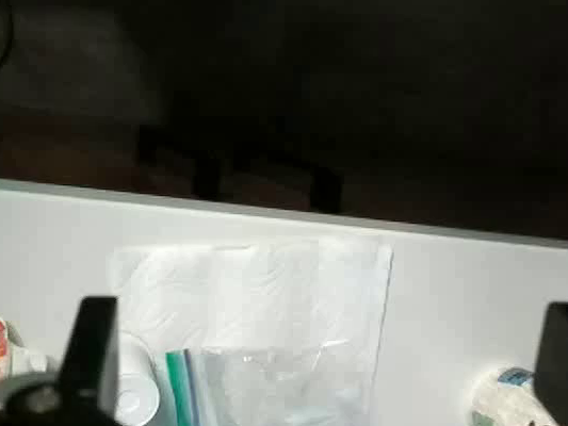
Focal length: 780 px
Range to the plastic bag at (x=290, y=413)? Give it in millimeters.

530 millimeters

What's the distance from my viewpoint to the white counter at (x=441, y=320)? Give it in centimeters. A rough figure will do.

57 centimeters

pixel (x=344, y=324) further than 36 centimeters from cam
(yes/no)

yes

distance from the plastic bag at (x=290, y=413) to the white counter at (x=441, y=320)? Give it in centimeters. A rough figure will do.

13 centimeters

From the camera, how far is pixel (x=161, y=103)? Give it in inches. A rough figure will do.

50 inches

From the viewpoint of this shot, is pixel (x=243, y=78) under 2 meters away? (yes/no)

yes

